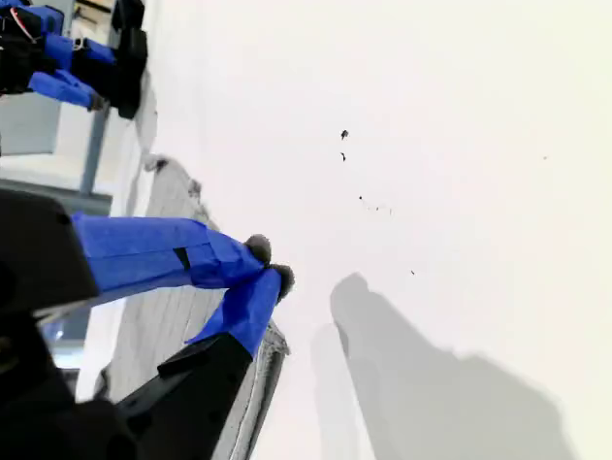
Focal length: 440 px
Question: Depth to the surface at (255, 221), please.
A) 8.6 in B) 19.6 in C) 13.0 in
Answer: A)

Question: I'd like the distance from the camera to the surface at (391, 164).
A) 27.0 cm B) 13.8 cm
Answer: B)

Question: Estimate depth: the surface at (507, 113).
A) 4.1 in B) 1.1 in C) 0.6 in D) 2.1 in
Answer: A)

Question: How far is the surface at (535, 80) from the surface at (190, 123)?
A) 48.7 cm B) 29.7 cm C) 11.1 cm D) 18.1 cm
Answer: B)

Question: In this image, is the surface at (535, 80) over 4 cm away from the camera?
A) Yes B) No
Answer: A)

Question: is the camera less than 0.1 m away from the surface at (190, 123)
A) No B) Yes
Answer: A)

